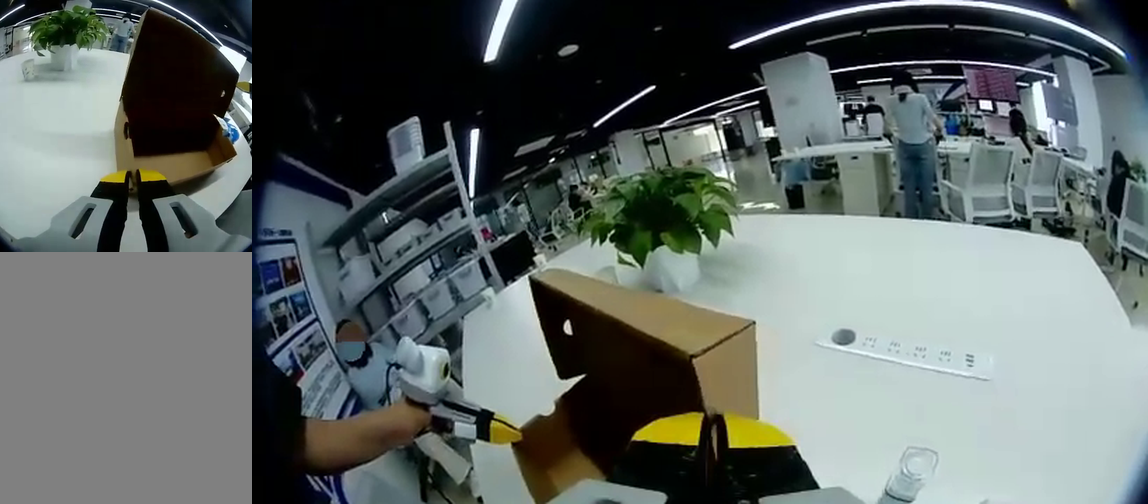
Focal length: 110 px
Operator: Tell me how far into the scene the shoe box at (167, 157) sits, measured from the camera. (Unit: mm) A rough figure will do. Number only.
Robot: 228
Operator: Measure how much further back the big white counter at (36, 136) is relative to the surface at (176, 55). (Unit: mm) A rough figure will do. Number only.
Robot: 48
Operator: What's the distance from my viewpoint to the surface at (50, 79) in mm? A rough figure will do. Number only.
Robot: 344
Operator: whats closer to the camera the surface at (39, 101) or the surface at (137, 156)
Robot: surface at (137, 156)
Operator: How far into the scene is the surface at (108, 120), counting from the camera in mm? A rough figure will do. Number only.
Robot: 274
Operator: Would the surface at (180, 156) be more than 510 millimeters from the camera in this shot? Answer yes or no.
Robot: no
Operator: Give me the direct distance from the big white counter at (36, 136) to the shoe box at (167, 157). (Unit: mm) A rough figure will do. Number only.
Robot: 300
